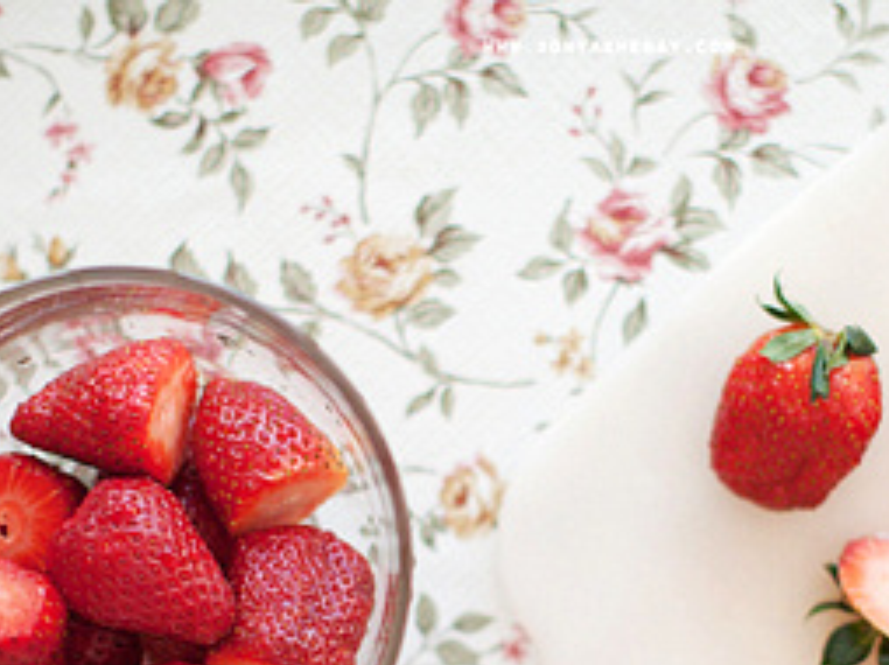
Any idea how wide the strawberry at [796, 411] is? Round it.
3 cm
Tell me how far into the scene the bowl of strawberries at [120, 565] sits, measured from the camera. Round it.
About 41 cm from the camera.
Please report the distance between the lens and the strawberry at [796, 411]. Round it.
47 cm, roughly.
